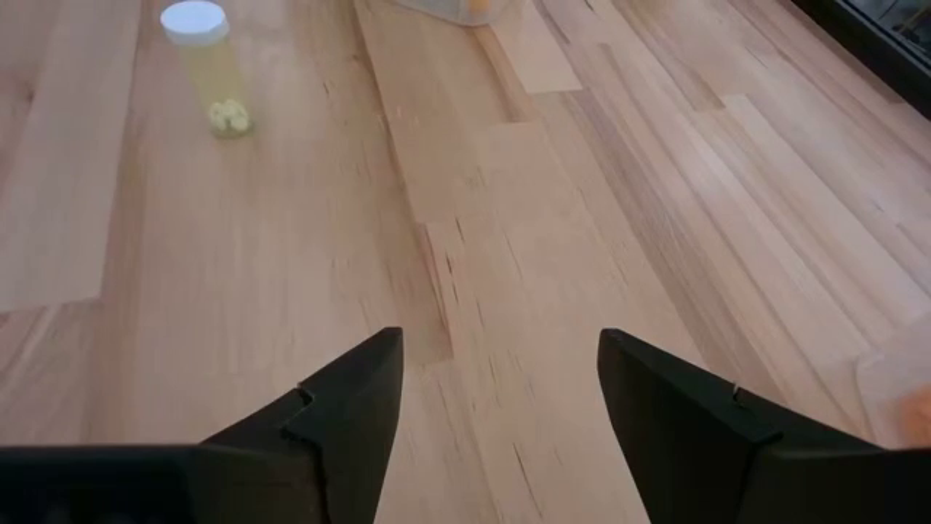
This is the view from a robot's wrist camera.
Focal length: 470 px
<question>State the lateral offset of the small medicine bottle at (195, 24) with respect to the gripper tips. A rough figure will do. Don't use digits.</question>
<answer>Thirteen centimetres left.</answer>
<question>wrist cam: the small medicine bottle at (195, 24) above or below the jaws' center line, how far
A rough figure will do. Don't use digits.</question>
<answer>Eight centimetres up.</answer>
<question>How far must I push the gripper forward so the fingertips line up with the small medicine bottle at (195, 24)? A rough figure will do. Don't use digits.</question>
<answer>Fourteen centimetres.</answer>
